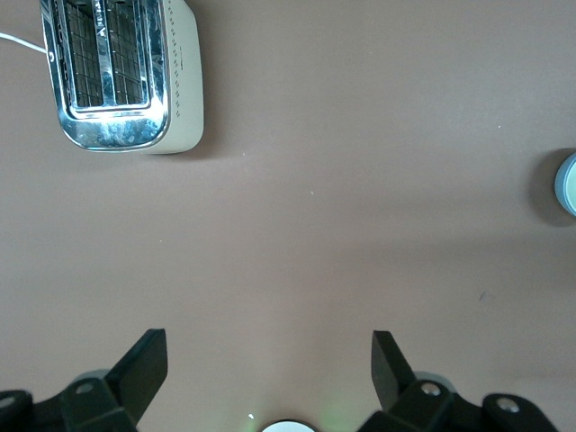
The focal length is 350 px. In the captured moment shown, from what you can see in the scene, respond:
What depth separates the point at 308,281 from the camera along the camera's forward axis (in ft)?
2.15

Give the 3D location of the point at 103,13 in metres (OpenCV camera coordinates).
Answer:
(-0.234, -0.258, 0.432)

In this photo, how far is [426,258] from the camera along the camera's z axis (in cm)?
63.7

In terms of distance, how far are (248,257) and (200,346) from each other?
209mm

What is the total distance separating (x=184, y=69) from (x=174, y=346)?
51.0 centimetres

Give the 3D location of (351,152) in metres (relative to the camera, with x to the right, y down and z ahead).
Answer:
(0.106, -0.118, 0.611)

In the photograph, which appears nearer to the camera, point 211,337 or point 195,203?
point 195,203

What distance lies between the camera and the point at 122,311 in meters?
0.68

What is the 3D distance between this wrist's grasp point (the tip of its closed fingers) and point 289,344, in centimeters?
54.4

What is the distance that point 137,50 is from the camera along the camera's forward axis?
47.9cm

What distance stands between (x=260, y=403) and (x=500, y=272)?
1.734 feet

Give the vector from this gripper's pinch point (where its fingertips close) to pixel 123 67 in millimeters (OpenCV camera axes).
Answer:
(-210, -263, 293)

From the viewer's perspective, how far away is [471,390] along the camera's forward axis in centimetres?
67.6

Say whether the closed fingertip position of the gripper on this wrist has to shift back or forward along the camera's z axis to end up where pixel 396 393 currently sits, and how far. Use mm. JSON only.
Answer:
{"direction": "back", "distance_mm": 49}

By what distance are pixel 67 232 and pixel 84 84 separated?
327 mm

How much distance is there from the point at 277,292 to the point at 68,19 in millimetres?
518

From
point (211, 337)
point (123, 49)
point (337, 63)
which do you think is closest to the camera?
point (123, 49)

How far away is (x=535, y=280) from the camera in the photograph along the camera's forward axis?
2.080ft

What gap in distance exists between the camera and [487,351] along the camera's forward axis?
66.1cm

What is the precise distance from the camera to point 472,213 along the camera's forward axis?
0.62m

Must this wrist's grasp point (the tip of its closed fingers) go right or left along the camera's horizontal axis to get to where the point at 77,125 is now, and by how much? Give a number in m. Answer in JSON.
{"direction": "left", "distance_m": 0.268}

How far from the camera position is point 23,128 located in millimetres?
630

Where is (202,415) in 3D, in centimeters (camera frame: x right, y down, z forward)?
(-18.1, 40.2, 71.2)

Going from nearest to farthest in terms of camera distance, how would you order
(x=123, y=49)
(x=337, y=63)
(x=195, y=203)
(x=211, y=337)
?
(x=123, y=49) < (x=337, y=63) < (x=195, y=203) < (x=211, y=337)

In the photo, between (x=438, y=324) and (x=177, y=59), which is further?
(x=438, y=324)

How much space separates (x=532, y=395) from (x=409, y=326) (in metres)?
0.28
